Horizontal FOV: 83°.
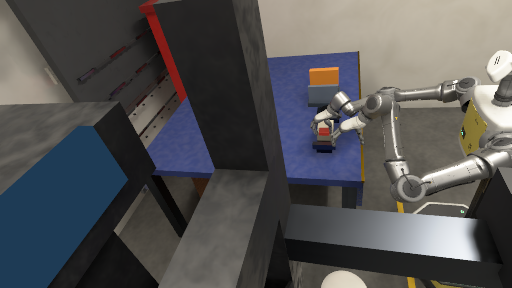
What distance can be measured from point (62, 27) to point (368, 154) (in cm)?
266.1

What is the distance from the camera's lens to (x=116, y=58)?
2302mm

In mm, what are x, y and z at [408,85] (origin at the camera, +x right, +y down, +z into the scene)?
(1623, -623, 3090)

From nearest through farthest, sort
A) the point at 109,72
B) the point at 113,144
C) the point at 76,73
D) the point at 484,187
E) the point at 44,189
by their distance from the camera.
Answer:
the point at 44,189 < the point at 113,144 < the point at 484,187 < the point at 76,73 < the point at 109,72

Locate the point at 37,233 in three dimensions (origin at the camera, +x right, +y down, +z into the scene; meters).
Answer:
(-0.299, 0.122, 0.397)

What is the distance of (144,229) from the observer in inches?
102.85

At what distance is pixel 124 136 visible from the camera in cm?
56.9

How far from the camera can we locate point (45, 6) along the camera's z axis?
5.763ft

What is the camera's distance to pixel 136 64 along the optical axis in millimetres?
2520

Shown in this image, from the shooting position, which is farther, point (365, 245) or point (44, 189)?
point (365, 245)

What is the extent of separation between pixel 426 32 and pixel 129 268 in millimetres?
3074

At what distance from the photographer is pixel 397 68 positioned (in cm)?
300.1

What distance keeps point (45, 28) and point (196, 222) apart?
1870mm

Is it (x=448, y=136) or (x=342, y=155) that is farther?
(x=448, y=136)

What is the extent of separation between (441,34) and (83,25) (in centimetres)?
300.5

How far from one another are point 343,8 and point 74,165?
287.9 cm

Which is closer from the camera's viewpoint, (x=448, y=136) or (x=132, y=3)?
(x=132, y=3)

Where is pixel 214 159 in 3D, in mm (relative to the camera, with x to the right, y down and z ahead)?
(-93, 35, 653)

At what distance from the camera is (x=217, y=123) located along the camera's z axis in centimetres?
57.9

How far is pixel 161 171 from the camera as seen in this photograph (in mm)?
1876

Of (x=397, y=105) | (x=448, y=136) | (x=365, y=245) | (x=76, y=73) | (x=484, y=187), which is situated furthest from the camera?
(x=448, y=136)

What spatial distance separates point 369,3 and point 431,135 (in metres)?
1.403

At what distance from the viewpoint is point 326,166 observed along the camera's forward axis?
5.353ft
